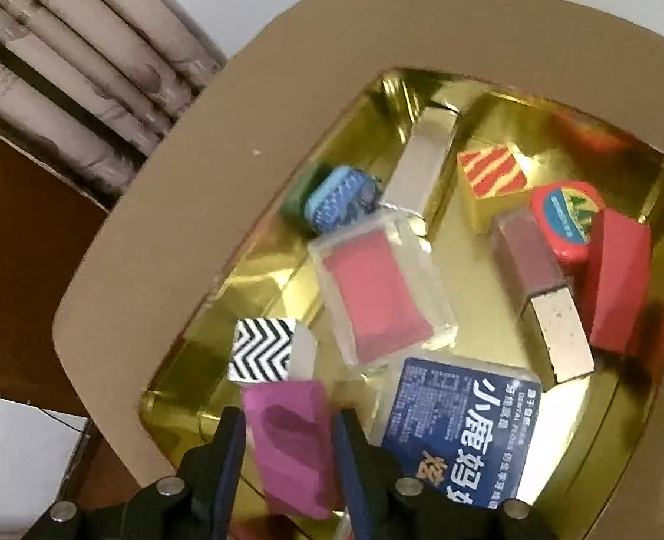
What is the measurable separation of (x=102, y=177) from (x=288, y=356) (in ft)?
2.11

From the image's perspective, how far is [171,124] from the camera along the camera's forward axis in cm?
66.5

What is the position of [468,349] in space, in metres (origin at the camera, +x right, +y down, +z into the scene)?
(0.064, 0.035, 0.156)

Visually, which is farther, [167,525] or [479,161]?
[479,161]

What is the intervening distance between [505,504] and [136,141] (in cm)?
75.4

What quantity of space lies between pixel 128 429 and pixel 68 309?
0.17 metres

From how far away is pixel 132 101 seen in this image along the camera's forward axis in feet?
1.87

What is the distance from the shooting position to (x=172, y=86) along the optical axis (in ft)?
1.99

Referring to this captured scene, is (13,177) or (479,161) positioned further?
(13,177)

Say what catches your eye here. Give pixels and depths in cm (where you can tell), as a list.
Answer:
- red wedge (614,282)
- blue-labelled case (461,432): 12.5 cm
- clear red-filled case (382,290)
- chevron block (270,352): 14.5 cm
- magenta block (290,450): 12.3 cm

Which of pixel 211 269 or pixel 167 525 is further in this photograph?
pixel 211 269

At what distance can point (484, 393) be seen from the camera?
129 mm

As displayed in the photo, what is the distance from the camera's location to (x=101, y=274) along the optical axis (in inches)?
10.93

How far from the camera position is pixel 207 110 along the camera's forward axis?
325mm

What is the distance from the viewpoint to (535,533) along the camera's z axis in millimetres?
54

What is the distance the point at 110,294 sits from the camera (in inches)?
10.21

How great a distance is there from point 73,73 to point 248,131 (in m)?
0.48

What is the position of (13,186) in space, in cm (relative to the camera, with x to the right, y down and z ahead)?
(-66.6, -21.3, 53.6)
